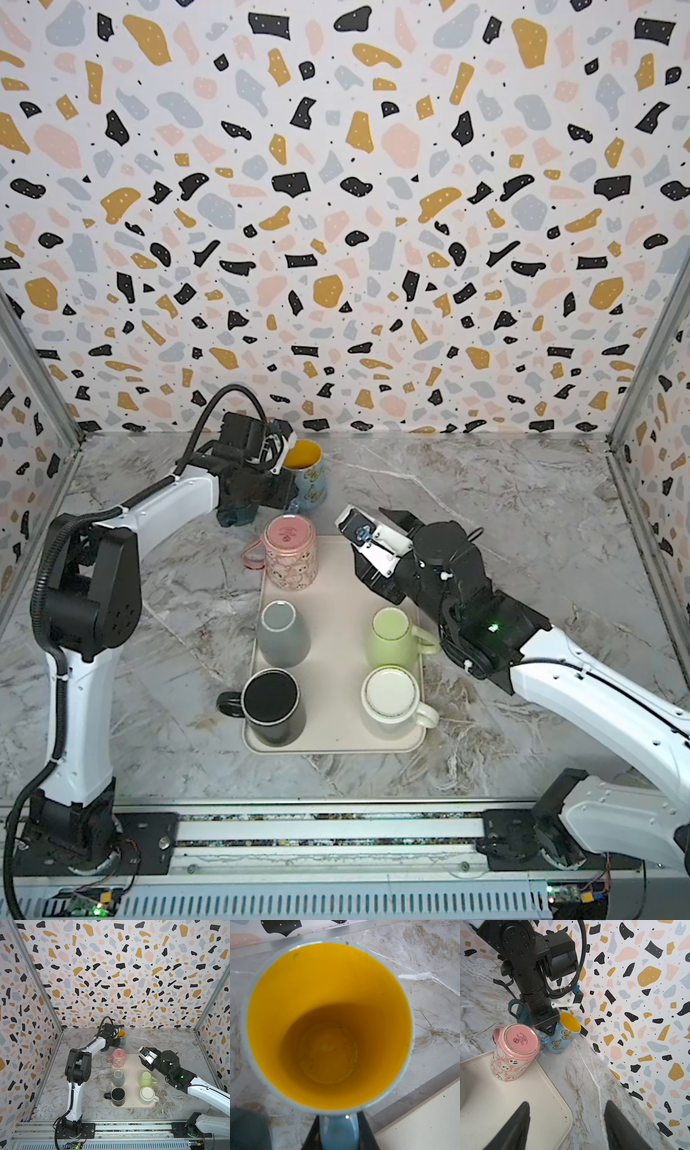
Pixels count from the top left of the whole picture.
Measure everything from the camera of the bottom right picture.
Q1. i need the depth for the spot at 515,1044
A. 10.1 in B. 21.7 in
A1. A

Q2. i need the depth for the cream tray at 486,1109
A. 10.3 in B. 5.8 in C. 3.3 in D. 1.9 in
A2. A

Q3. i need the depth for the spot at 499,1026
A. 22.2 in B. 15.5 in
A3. B

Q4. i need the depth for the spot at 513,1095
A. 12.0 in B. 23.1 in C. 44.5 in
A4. A

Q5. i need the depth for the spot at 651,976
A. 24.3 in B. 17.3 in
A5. B

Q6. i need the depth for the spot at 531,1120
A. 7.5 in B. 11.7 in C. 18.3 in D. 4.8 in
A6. B

